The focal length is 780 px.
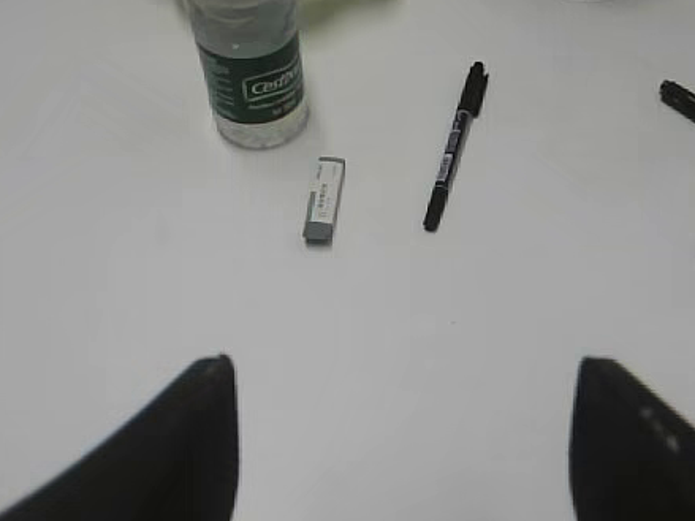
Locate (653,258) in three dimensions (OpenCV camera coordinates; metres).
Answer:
(0.173, -0.001, 0.435)

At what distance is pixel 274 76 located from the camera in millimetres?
436

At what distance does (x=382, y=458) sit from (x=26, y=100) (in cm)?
32.5

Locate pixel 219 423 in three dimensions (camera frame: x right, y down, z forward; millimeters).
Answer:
(-18, 22, 111)

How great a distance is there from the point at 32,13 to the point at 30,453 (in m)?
0.33

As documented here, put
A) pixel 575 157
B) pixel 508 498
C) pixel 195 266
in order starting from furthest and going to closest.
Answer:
pixel 575 157 → pixel 195 266 → pixel 508 498

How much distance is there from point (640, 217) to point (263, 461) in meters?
0.25

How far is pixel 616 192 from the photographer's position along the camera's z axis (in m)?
0.46

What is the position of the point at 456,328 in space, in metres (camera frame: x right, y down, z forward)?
(0.058, 0.036, 0.411)

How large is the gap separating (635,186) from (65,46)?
38.7 centimetres

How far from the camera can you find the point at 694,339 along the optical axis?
40.6cm

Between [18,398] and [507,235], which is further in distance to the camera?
[507,235]

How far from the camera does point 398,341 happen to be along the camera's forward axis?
0.41m

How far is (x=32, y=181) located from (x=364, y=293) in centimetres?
21.1

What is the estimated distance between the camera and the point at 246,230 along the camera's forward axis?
1.470 feet

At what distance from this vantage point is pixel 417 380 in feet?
1.30

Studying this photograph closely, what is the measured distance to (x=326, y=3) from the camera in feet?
1.84

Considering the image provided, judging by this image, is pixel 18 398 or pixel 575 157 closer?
pixel 18 398

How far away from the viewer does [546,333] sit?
16.10 inches

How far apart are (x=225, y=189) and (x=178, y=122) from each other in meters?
0.07

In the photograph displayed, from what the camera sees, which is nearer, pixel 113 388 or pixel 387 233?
pixel 113 388

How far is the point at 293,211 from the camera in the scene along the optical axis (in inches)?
17.90

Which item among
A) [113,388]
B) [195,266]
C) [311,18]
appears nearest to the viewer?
[113,388]
